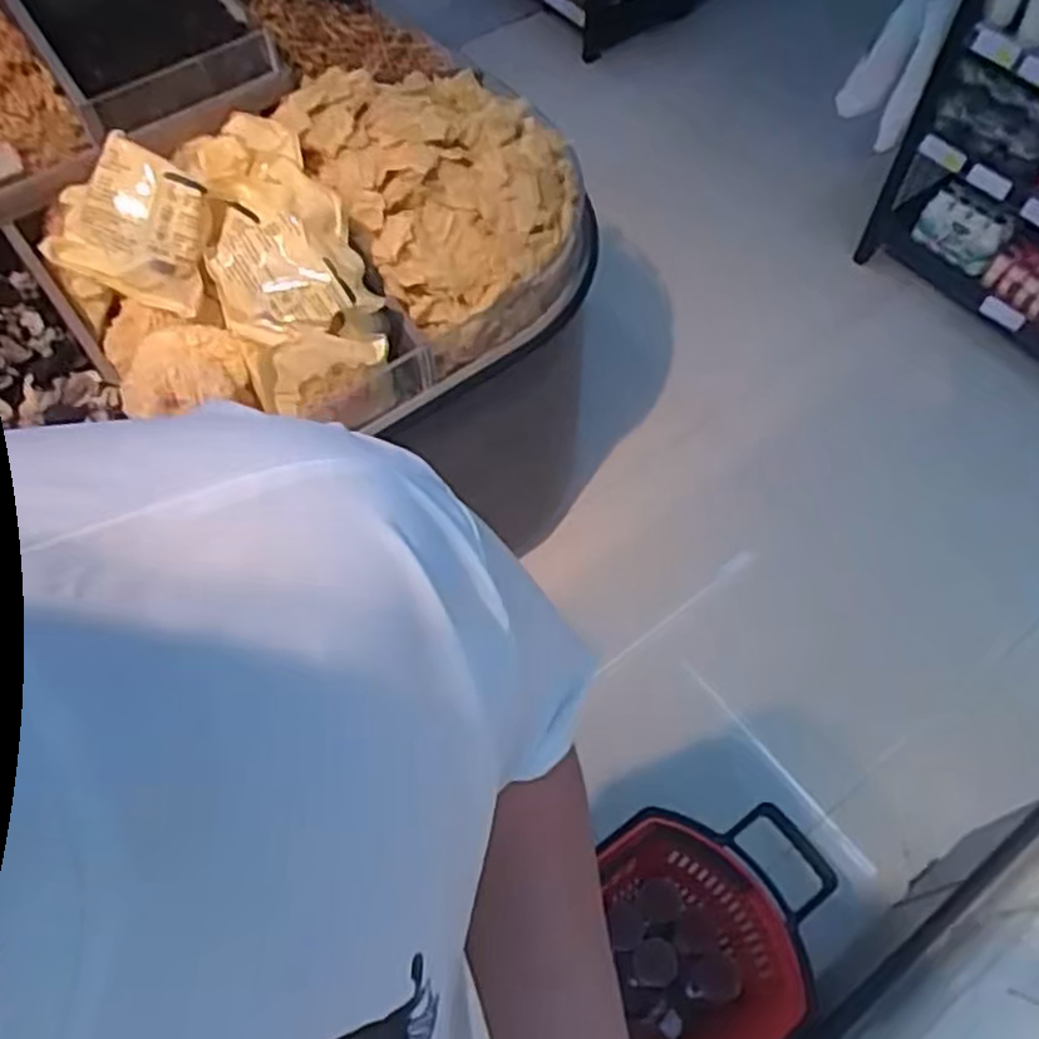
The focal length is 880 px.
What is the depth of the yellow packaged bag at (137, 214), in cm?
106.8
